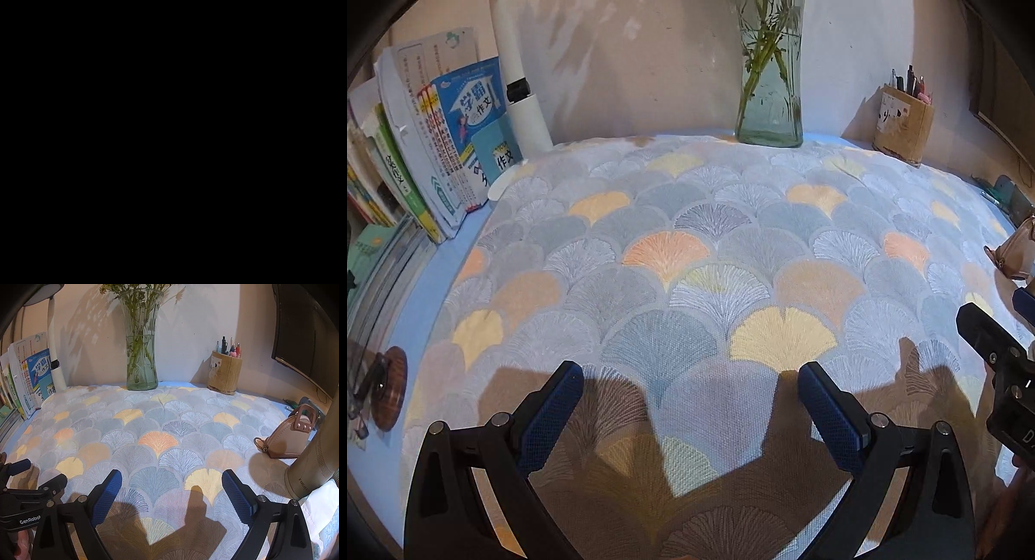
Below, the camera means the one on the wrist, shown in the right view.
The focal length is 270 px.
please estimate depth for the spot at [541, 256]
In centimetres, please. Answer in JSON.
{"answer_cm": 17.9}
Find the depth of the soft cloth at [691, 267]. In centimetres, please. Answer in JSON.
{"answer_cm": 16.2}
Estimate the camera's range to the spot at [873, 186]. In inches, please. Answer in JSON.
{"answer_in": 8.6}
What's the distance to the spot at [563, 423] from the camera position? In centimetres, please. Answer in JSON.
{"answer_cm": 8.7}
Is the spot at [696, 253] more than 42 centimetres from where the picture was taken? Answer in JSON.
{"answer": false}
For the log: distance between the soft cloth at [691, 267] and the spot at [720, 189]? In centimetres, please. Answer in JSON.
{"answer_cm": 9.4}
